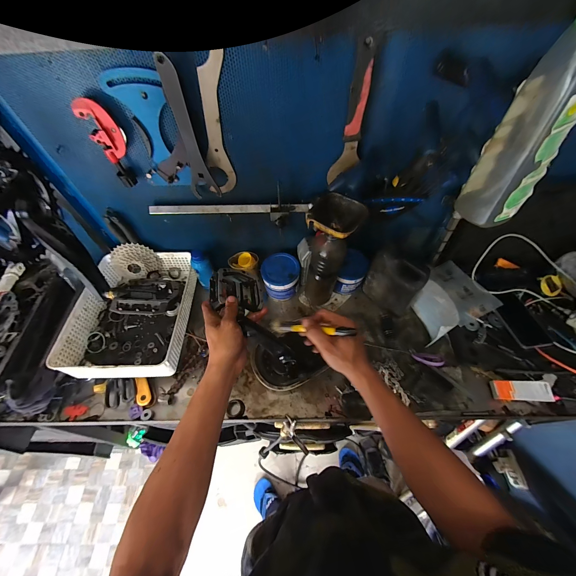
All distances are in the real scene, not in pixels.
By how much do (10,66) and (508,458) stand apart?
1.64 metres

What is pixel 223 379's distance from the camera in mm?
394

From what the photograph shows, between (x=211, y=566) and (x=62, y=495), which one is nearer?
(x=211, y=566)

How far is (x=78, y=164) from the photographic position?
52.0 centimetres

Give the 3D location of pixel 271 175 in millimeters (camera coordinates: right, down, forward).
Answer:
(-37, -246, 564)

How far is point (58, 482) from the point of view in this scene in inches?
48.06

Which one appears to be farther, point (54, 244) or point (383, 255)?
point (383, 255)

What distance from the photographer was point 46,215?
1.077 feet

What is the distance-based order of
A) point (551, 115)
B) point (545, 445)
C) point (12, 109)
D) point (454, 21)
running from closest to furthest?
point (551, 115)
point (454, 21)
point (12, 109)
point (545, 445)

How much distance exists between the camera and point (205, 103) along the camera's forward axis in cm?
43.1

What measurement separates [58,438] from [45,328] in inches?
25.89

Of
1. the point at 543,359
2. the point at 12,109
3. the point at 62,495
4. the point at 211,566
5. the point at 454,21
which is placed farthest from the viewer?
the point at 62,495

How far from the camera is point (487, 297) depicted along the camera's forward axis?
2.034 feet

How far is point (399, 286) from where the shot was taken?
0.61 m

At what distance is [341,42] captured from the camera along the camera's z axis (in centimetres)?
36.6

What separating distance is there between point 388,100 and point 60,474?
6.277 ft

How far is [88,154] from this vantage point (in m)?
0.51

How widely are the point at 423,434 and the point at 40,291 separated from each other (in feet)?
2.99

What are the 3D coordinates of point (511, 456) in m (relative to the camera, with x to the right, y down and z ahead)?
(0.809, 0.610, 0.933)

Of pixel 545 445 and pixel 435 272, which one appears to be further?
pixel 545 445

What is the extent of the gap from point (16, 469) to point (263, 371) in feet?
5.08

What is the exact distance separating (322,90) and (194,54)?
0.20 meters

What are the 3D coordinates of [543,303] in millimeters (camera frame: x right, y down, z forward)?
(642, 38, 648)
